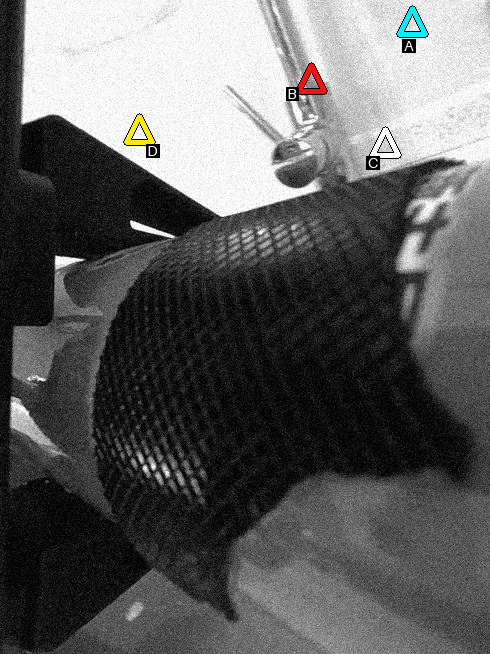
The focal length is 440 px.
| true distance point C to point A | 10.5 cm |
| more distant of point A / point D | Point D |
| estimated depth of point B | 40.9 cm |
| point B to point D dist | 26.4 cm |
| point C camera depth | 44.9 cm |
